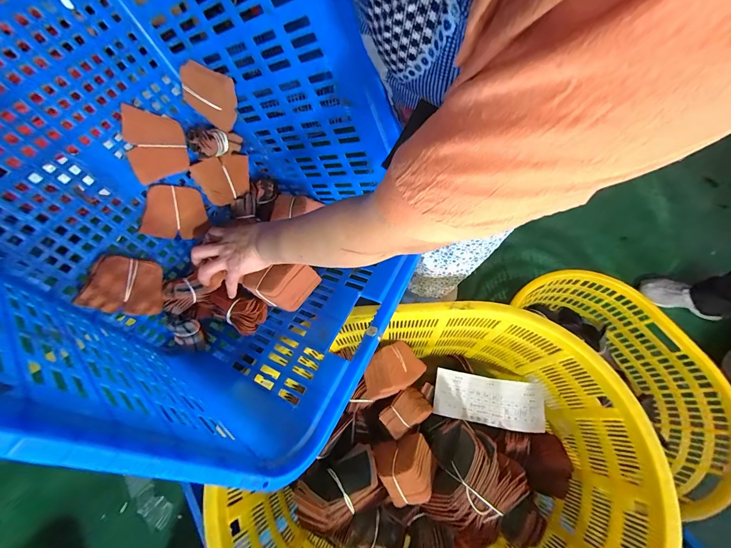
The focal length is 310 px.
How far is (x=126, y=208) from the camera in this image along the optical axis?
46.0cm

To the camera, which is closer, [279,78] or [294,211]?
[279,78]

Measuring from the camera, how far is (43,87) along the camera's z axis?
0.370 meters

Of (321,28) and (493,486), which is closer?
(321,28)

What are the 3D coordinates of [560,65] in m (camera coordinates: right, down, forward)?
(0.070, -0.075, 0.113)

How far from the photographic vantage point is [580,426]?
556mm

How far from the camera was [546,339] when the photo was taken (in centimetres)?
53.1

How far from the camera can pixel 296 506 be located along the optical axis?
0.536 meters

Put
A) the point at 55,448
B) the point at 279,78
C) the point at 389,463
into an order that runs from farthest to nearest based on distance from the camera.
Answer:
the point at 389,463 > the point at 279,78 > the point at 55,448

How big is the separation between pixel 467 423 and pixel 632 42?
646 millimetres

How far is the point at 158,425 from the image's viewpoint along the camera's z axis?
0.281 m

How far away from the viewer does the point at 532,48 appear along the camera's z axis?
0.125m

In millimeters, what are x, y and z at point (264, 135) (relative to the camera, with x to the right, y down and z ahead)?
(-166, -228, 514)

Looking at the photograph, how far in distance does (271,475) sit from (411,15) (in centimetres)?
43.0

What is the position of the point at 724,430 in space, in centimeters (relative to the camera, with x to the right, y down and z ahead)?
(89.5, 39.0, 78.3)

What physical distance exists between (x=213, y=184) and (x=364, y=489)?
57.7cm

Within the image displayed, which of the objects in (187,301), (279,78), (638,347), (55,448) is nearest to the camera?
(55,448)

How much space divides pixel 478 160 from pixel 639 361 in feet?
3.864

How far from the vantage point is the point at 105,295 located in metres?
0.434

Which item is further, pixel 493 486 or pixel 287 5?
pixel 493 486

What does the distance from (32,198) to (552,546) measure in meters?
0.935

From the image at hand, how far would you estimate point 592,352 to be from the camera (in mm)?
492

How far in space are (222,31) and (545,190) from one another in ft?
1.441
